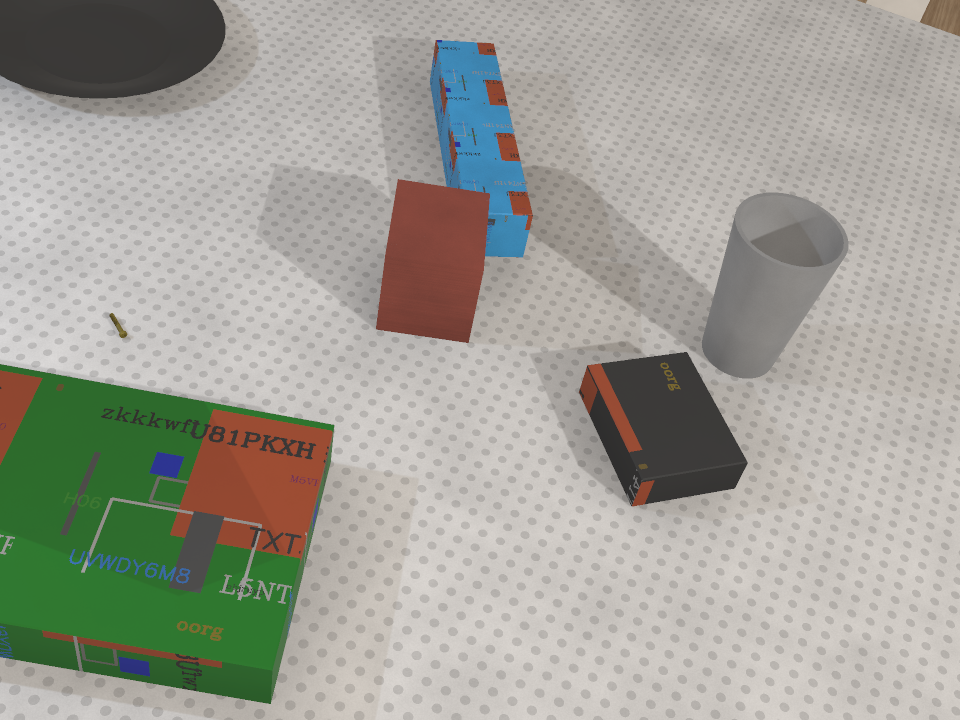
The box seen at (x=480, y=139) is how far from the camera? (in inches) Number only.

34.0

The block seen at (x=433, y=261) is how far from the camera? (in inches) Number only.

28.9

Pixel (x=482, y=55) is how far from the camera? (in inches) Number only.

36.9

The cup seen at (x=767, y=285) is how far from the camera? (in inches) Number only.

28.7

